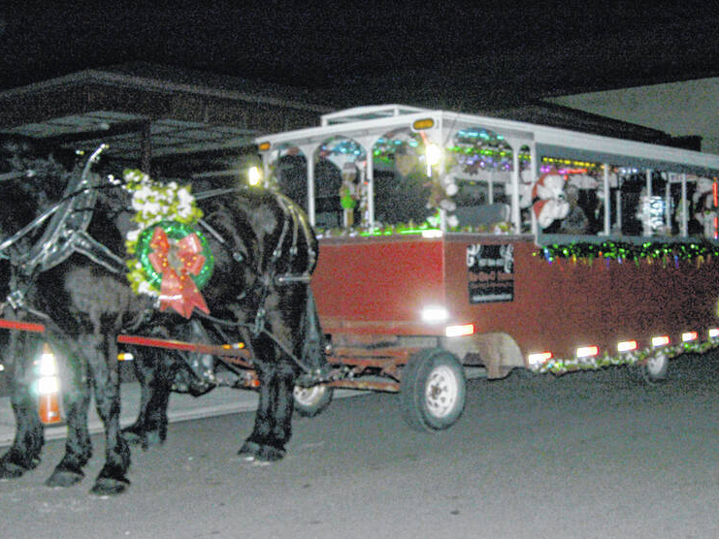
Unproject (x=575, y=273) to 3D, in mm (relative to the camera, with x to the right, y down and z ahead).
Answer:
(2144, 43, 9445)

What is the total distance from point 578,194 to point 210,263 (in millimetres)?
4626

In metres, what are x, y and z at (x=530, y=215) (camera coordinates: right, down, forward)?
(1.60, -0.51, 8.92)

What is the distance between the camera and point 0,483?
6422mm

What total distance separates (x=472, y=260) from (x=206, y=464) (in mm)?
2911

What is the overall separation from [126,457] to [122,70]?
1079cm

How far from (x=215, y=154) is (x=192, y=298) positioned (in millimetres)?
15055

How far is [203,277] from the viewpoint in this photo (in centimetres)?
675

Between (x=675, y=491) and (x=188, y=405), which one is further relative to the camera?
(x=188, y=405)

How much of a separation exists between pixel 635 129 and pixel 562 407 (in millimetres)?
15241

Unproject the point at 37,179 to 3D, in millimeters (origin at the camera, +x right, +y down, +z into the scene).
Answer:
(-2192, -611, 6295)

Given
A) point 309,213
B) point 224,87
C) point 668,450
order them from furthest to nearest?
1. point 224,87
2. point 309,213
3. point 668,450

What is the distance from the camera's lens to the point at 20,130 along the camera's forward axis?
17426 mm

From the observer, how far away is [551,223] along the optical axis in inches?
362

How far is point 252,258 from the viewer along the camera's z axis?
7.35 meters

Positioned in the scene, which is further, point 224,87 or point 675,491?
point 224,87

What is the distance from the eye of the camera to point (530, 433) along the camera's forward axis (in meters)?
8.26

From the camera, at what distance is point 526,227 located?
898cm

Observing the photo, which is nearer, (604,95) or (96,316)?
(96,316)

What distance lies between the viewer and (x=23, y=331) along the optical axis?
6.67 meters

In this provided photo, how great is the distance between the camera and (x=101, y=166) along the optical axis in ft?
21.9

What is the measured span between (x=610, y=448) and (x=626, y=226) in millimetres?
3638

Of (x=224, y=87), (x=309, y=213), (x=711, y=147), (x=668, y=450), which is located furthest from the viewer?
(x=711, y=147)
